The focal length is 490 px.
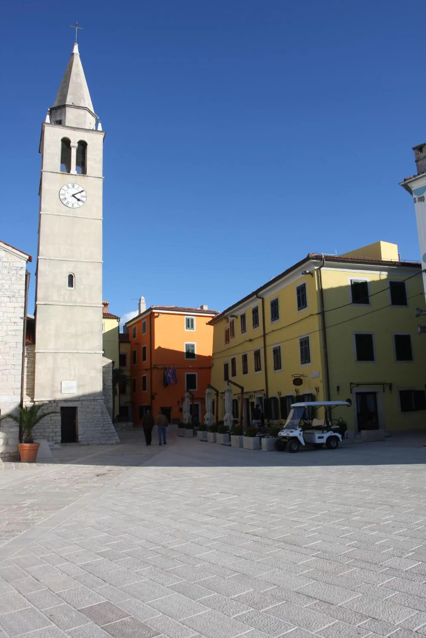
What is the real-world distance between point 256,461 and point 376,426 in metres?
7.81

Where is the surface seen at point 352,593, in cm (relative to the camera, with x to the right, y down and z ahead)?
(114, 224, 402)

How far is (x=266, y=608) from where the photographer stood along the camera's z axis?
3832 millimetres

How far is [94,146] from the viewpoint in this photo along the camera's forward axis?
1120 inches

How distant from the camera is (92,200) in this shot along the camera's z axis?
2761 cm

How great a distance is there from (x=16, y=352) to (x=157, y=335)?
21724 mm

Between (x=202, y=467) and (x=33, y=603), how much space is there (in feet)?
32.8

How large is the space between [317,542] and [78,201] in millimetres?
25074

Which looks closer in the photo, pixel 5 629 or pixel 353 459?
pixel 5 629

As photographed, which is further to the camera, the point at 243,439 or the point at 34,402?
the point at 34,402

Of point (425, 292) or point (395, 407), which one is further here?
point (395, 407)

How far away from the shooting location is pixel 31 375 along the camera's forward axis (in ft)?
82.3

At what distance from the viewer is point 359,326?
23766 mm

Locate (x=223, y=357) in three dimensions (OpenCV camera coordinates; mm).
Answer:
(791, 2812, 36281)

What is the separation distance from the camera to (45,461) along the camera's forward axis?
18141 mm

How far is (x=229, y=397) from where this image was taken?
24109mm

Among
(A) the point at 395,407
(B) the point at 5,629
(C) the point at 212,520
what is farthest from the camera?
(A) the point at 395,407

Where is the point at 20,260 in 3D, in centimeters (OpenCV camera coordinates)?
(-830, -251, 2125)

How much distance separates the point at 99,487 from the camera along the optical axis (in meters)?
11.1

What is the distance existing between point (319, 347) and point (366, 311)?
3.32m

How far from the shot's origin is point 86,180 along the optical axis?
2777cm

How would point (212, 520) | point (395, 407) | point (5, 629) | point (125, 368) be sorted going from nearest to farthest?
point (5, 629) < point (212, 520) < point (395, 407) < point (125, 368)

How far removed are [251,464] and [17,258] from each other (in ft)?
45.0
